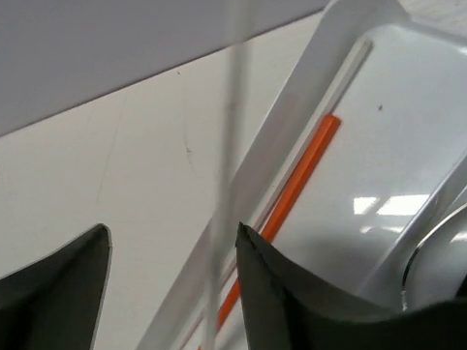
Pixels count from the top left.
How much does the wrist need to advance for the fingertips to be even with the smooth orange-red chopstick at x=329, y=123?
2.7 in
left or right of the gripper, the smooth orange-red chopstick at x=329, y=123?
right
